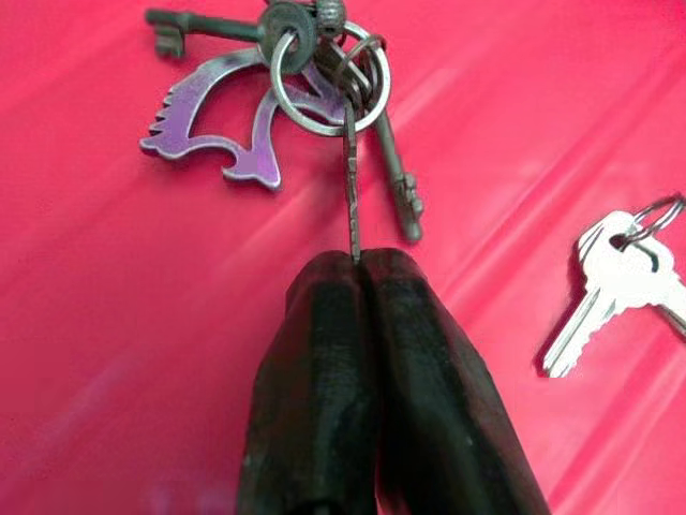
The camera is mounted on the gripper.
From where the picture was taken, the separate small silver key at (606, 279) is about 12.0 centimeters away.
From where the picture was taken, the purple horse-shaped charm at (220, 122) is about 12.5 centimeters away.
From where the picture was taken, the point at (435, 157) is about 13.1 centimeters away.
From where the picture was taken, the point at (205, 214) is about 11.8 centimeters away.
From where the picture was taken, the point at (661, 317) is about 11.9 centimeters away.
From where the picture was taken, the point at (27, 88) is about 12.7 centimeters away.
